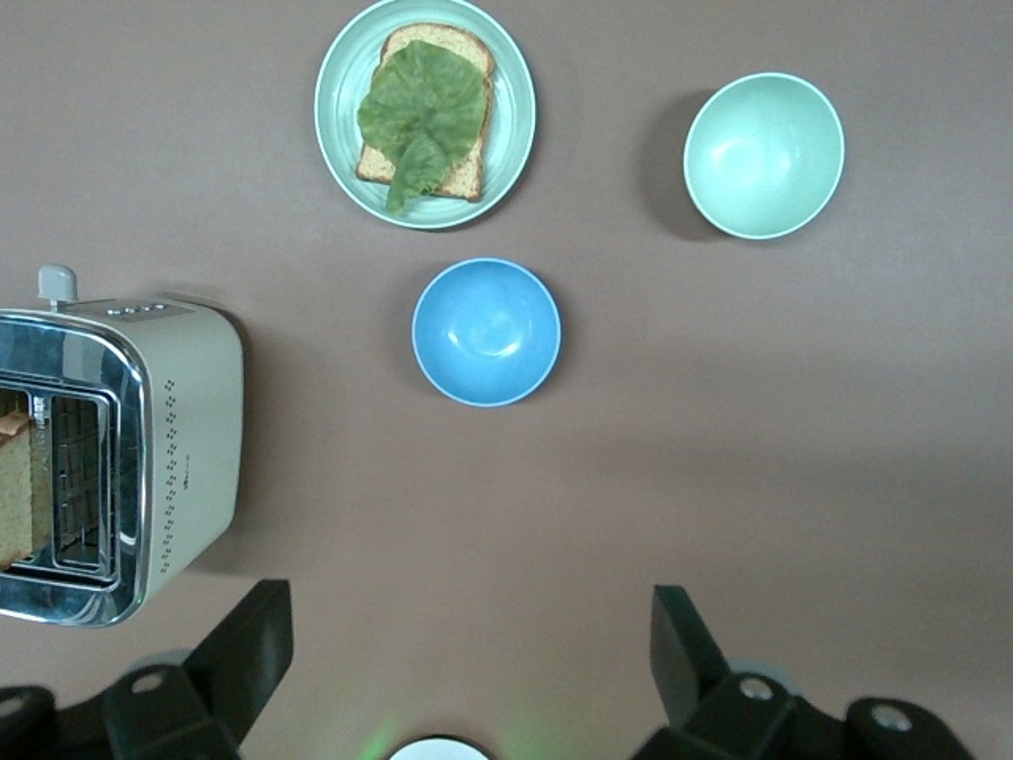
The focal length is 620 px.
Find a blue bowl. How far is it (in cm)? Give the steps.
Pixel: (486, 333)
Opposite edges: (412, 332), (561, 332)
Apparent size = 561 - 412 = 149 px
Real size ≈ 13.7 cm
Distance = focal length · real size / apparent size = 620 · 13.7 / 149 = 57.0 cm
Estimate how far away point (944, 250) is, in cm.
57.7
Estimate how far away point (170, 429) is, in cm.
48.6
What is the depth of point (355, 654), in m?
0.687
